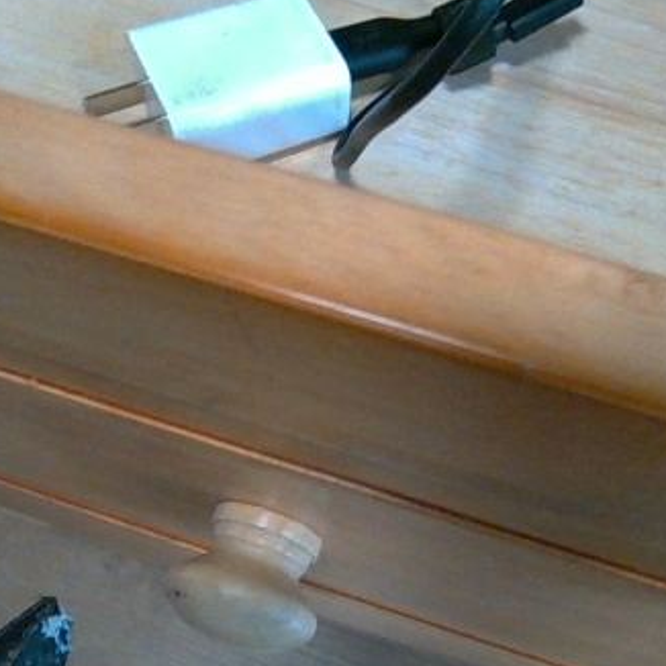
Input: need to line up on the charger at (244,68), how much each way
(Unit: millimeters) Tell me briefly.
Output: 23 mm to the left and 52 mm up to line up with the charger at (244,68).
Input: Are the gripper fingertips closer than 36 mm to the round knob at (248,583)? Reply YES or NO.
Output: YES
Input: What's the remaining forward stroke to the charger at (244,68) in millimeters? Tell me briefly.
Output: 100 mm more.
